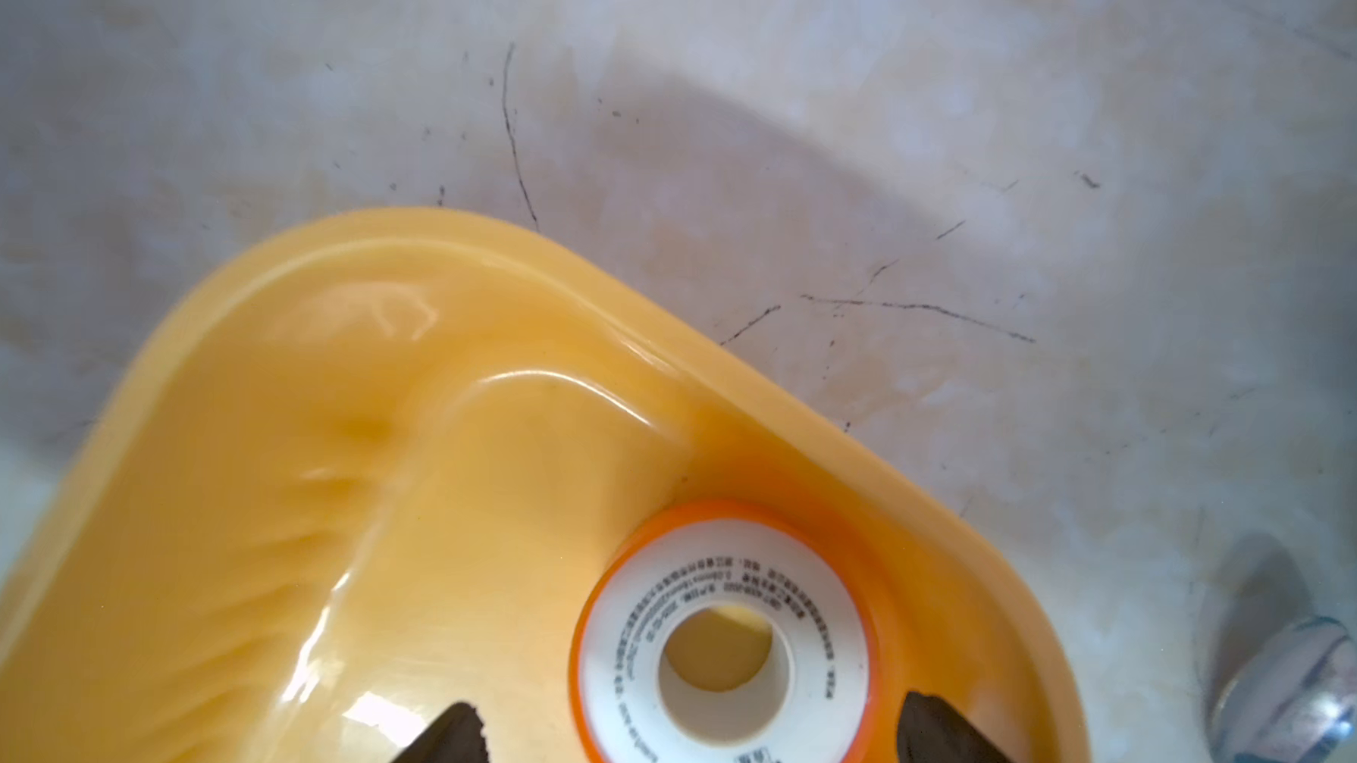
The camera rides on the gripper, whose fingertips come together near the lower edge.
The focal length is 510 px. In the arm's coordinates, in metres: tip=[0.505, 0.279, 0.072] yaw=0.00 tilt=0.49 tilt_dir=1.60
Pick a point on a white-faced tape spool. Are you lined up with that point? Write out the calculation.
White-faced tape spool: at (759, 743)
Where the gripper would land: (701, 641)
Offset right in the image ≈ 0.014 m
Offset up in the image ≈ -0.014 m
Image right, in the arm's axes = (cos(yaw), sin(yaw)) = (cos(0.00), sin(0.00)) = (1.000, 0.000)
Image up, in the arm's axes = (-sin(yaw), cos(yaw)) = (0.000, 1.000)
Move = offset right × image right + offset up × image up = 0.014 × (1.000, 0.000) + (-0.014) × (0.000, 1.000) = (0.014, -0.014) m
New position = tip + move = (0.505, 0.279) + (0.014, -0.014) = (0.519, 0.265) m
Distance to move = √(0.014² + (-0.014)²) = 0.01980 m
Lined up (within 0.02 m)? 0.01980 < 0.02, so yes
